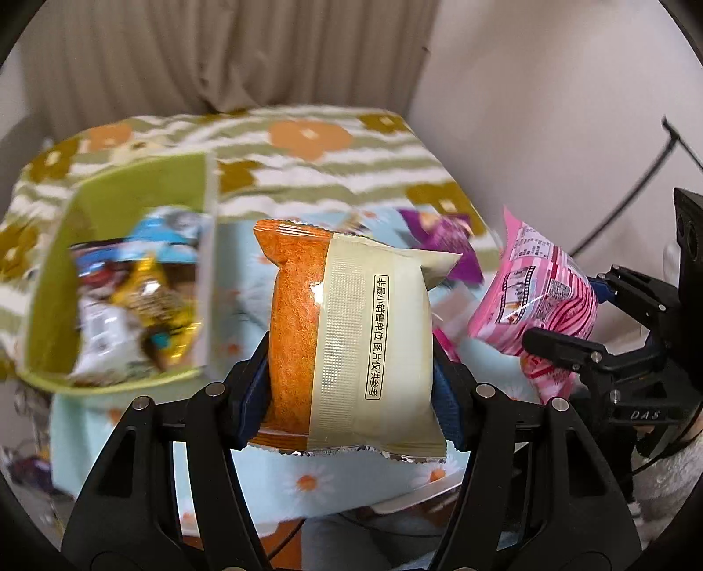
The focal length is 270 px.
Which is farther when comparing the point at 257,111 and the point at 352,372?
the point at 257,111

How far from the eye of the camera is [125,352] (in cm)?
19.3

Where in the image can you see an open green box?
(119, 207)

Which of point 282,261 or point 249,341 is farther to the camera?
point 249,341

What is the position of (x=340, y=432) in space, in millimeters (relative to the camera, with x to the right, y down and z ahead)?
(-4, 56, 81)

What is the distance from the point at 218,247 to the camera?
0.372 metres

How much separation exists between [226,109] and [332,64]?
559mm

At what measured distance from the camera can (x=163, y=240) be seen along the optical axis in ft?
0.915

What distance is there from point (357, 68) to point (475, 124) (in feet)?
2.224

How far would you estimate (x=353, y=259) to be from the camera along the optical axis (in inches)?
3.79

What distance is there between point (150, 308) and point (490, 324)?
1.065ft

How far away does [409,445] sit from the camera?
8.1 centimetres

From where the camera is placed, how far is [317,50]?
3.165 feet

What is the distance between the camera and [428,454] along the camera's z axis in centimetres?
7.8

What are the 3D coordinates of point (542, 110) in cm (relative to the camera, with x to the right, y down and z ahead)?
(59.3, -49.3, 57.7)

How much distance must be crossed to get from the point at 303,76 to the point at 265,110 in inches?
11.15

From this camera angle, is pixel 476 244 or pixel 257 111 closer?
pixel 476 244

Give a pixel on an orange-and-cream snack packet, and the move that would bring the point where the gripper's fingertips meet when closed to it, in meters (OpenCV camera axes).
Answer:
[352,343], offset (0.000, -0.011, -0.045)

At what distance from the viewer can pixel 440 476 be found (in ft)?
0.756
